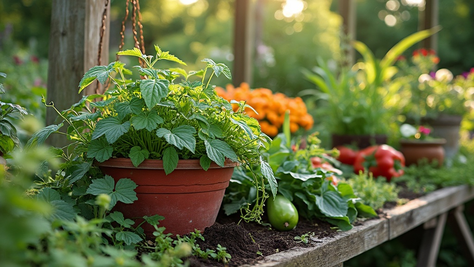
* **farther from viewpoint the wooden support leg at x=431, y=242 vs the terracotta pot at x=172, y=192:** The wooden support leg.
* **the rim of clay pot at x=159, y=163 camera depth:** 1.24 m.
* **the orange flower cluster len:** 0.36 m.
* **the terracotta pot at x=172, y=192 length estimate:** 0.26 m.
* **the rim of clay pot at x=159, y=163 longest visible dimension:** 0.28 m.
